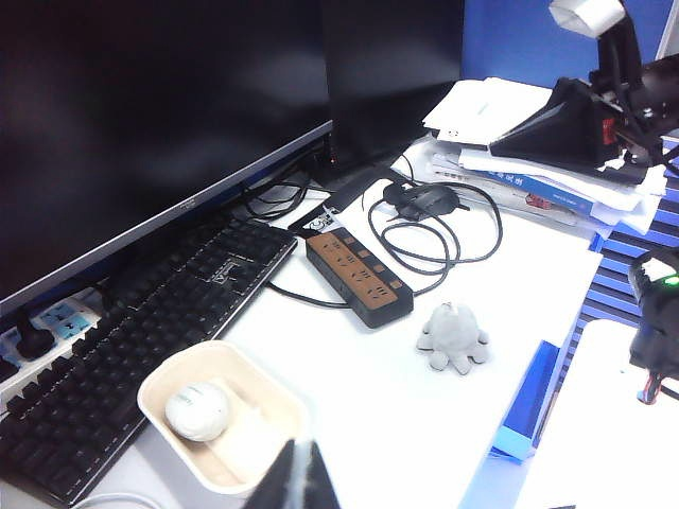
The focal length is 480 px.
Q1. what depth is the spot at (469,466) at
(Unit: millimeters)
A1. 476 mm

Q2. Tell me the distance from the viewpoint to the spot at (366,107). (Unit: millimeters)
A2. 849 mm

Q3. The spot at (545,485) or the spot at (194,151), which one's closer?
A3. the spot at (545,485)

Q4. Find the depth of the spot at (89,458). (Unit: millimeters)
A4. 471 mm

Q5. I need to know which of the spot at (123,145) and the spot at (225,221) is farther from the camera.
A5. the spot at (225,221)

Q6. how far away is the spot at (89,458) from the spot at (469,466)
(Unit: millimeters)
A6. 371 mm

